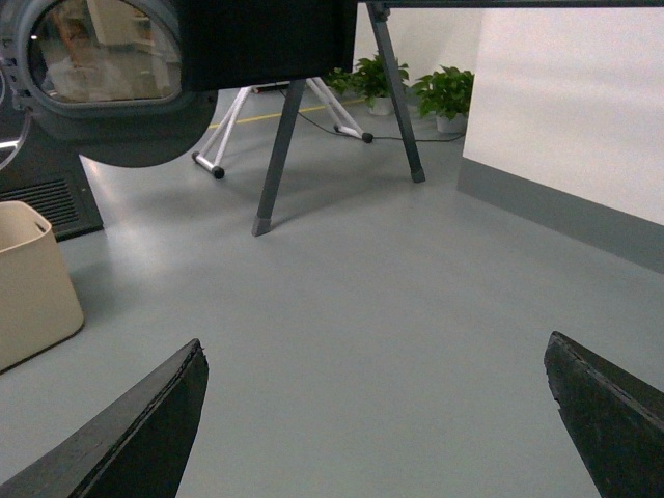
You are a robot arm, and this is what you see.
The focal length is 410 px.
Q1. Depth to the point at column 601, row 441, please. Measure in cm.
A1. 8.1 cm

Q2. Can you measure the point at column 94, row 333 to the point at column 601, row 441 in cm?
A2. 100.7 cm

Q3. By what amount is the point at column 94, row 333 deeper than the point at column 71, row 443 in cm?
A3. 83.2 cm

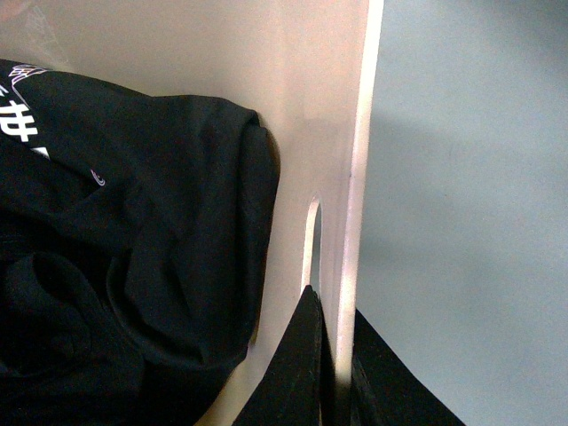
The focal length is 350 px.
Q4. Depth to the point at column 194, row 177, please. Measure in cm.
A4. 21.1 cm

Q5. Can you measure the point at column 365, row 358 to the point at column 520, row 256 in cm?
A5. 40.4 cm

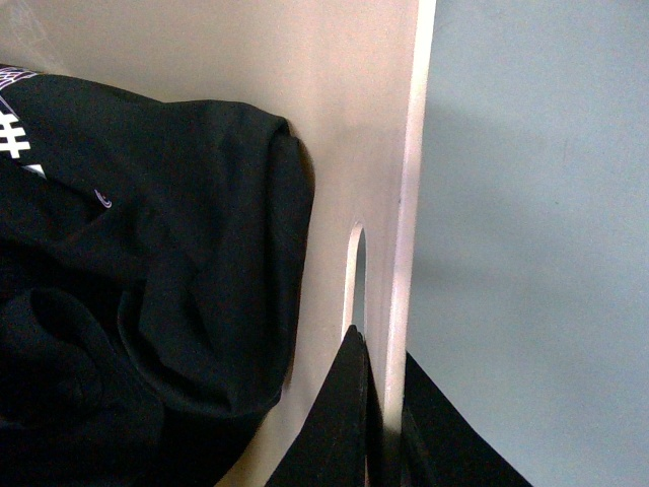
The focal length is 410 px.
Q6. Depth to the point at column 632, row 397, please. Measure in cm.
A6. 33.5 cm

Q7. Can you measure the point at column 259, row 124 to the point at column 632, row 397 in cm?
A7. 37.0 cm

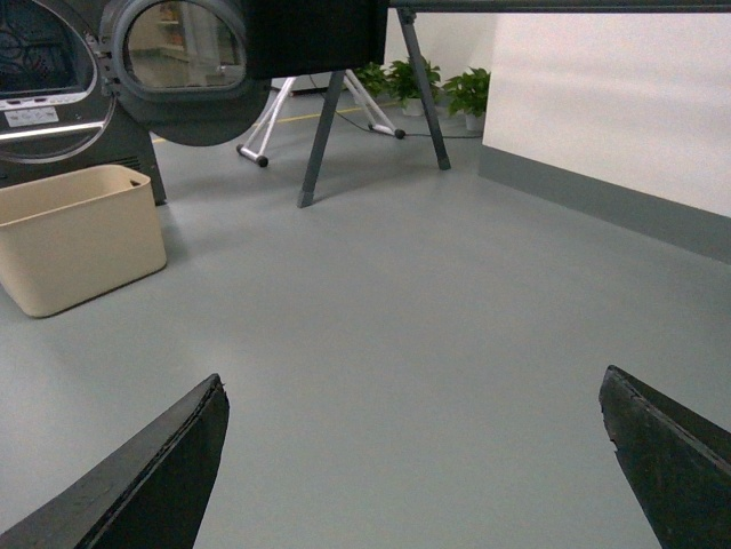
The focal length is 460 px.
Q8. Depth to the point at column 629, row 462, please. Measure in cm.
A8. 8.9 cm

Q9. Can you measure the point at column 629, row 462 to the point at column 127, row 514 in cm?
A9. 9.0 cm

